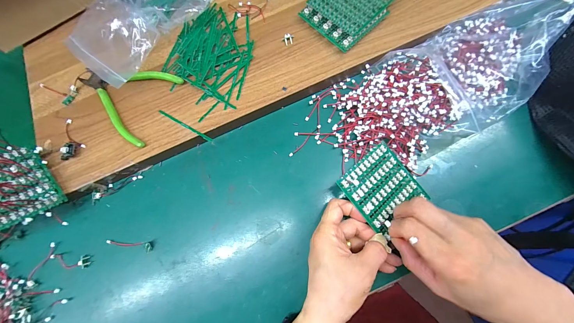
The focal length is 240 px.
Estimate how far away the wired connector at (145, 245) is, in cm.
31.3
